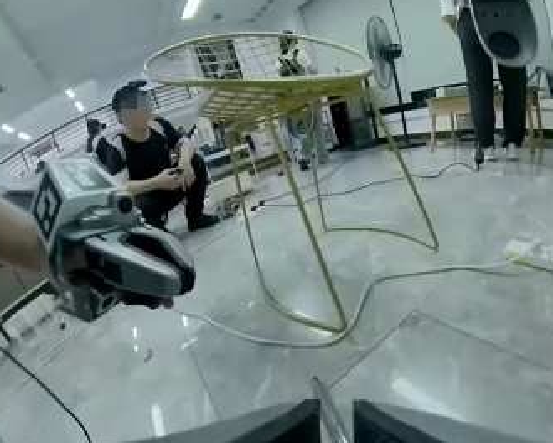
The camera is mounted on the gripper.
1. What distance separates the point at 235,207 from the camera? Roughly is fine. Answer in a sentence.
The camera is separated from the point at 235,207 by 1.92 meters.
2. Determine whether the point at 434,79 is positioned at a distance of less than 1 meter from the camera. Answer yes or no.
no
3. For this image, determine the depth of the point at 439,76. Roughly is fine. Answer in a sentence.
The estimated depth of the point at 439,76 from the camera is 2.54 meters.
